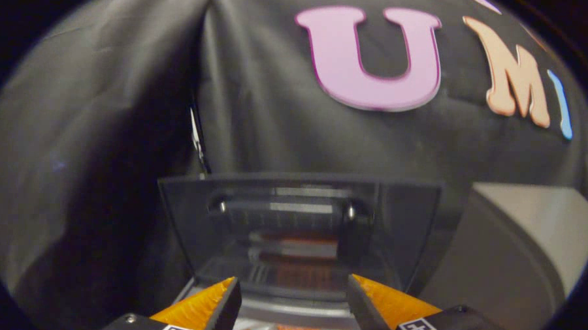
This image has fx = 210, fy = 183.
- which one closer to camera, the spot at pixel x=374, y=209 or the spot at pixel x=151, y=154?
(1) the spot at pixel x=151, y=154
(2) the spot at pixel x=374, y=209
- 2
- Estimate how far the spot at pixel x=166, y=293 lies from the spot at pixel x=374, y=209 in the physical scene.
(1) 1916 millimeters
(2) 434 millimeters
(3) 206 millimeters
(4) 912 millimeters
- 2
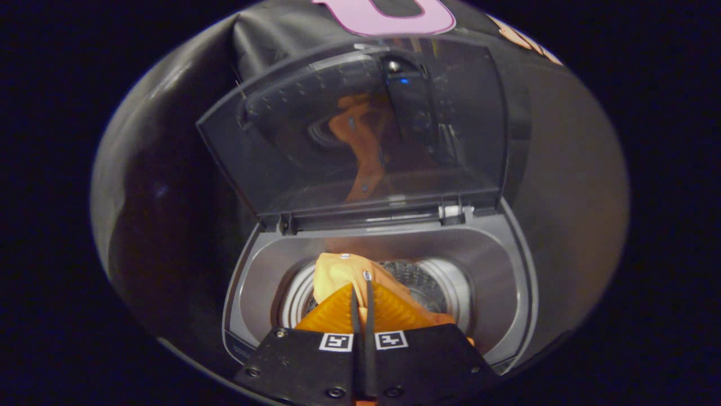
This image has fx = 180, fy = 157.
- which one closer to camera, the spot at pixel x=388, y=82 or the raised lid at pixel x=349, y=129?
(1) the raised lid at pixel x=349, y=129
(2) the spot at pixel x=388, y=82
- 2
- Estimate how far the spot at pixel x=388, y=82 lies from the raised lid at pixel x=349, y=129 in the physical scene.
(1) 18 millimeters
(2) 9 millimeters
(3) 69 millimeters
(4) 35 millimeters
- 3
